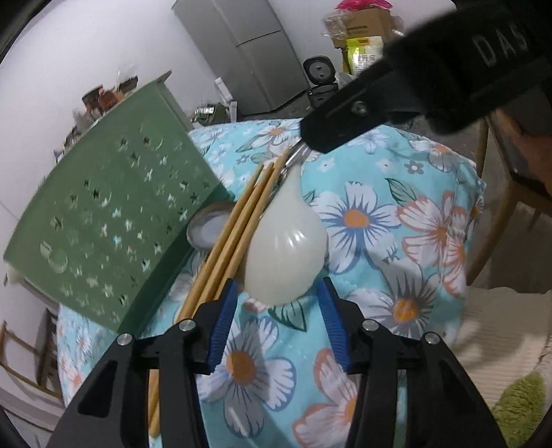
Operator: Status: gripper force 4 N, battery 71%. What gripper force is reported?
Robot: 4 N
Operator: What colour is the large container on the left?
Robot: Green
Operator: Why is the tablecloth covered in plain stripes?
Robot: It isn't striped; the tablecloth has a flower pattern.
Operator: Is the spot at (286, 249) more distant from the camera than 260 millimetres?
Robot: no
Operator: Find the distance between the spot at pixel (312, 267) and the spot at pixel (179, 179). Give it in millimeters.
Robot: 127 millimetres
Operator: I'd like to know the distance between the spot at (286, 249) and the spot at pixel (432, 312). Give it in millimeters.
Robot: 90 millimetres
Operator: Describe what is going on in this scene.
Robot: A gripper with dark fingers is reaching over a table covered in a floral cloth. A large green container sits on the left, with several thin wooden sticks and a pale, rounded object beside it. The background shows a grey door, a cardboard box and other household clutter.
